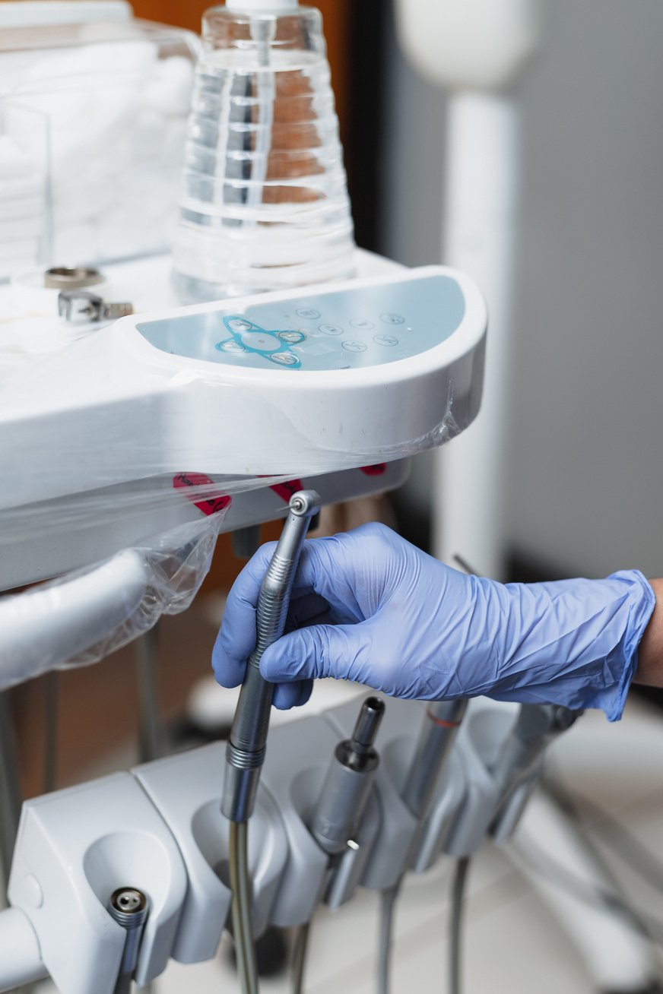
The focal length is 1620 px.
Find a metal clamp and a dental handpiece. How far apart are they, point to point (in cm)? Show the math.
Metal clamp: at (90, 307), depth ~ 75.3 cm
Dental handpiece: at (254, 681), depth ~ 70.7 cm
Difference across the image ~ 18.6 cm
Depth difference = 75.3 - 70.7 = 4.6 cm
Straight-line distance = sqrt(difference across the image**2 + depth difference**2) = sqrt(18.6**2 + 4.6**2) = 19.2 cm
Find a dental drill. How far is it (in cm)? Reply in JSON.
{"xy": [349, 783], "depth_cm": 77.1}
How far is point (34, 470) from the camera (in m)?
0.65
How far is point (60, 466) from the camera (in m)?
0.66
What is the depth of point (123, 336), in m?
0.69
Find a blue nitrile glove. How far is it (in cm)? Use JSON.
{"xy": [436, 629], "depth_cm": 71.7}
